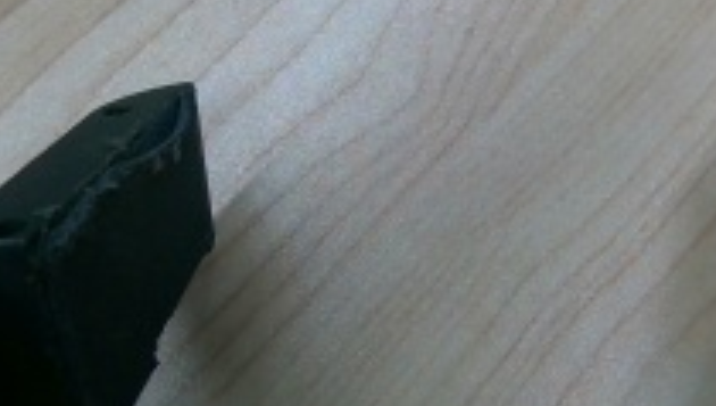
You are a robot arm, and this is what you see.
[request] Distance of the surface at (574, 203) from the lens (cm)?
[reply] 10.0 cm from the camera.
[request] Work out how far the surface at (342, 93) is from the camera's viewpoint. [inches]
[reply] Estimated at 4.3 in.
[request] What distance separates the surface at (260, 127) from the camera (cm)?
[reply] Maybe 10.8 cm.
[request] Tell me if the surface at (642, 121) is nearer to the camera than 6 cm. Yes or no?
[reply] No.
